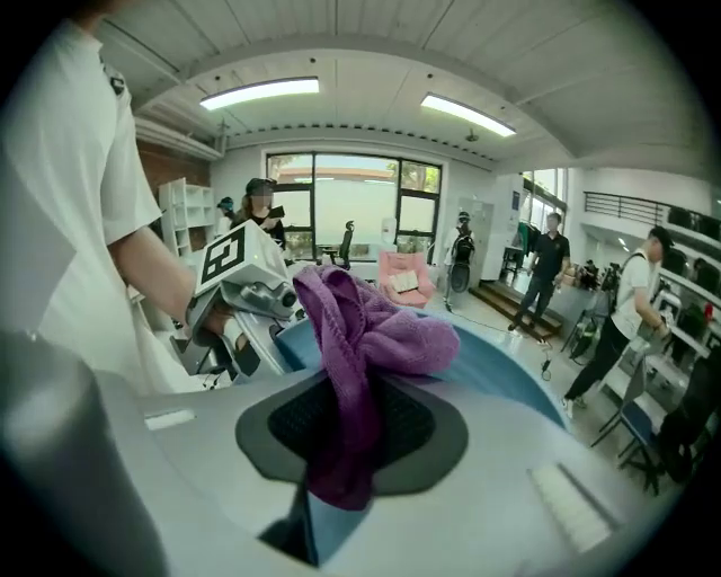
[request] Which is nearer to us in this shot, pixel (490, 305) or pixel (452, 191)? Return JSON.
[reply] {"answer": "pixel (490, 305)"}
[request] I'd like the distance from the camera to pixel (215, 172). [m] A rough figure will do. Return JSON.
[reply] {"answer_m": 2.4}
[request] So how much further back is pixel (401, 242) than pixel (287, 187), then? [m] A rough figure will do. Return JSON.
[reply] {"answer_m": 0.6}
